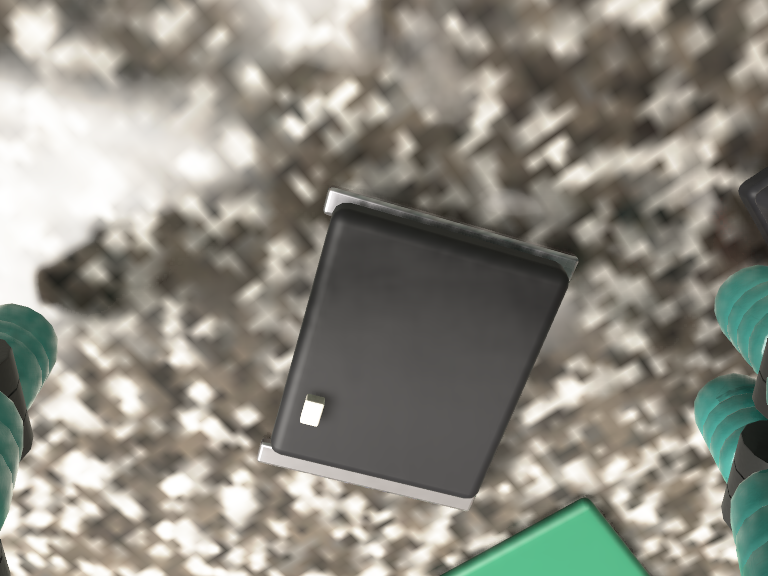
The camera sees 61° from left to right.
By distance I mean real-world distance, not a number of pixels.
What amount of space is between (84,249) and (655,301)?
0.404 ft

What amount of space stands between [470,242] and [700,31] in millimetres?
57

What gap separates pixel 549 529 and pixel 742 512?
69 mm

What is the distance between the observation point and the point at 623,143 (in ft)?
0.425

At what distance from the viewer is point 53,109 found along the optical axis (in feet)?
0.418

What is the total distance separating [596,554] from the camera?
0.544 feet

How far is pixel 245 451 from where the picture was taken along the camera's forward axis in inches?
6.24

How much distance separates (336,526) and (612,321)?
0.085 meters

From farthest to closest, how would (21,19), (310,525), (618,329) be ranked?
(310,525) → (618,329) → (21,19)

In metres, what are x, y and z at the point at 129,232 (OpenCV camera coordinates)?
(-0.053, -0.012, 0.137)

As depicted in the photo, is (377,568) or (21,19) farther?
(377,568)

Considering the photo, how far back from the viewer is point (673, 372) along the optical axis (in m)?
0.150

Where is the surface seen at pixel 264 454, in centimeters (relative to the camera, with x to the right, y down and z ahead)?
(-2.8, 3.9, 15.5)

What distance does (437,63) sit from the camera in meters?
0.124

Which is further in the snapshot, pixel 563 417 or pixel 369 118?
pixel 563 417

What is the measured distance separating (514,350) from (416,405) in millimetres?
24

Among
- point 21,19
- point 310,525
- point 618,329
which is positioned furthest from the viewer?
point 310,525

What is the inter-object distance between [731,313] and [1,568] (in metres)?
0.119

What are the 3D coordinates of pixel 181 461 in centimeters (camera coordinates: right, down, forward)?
(-4.9, 4.2, 16.0)

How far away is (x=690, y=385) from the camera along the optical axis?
0.496 ft

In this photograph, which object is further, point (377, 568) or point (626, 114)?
point (377, 568)

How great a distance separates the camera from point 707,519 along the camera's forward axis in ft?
0.546

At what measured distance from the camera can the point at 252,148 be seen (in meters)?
0.130
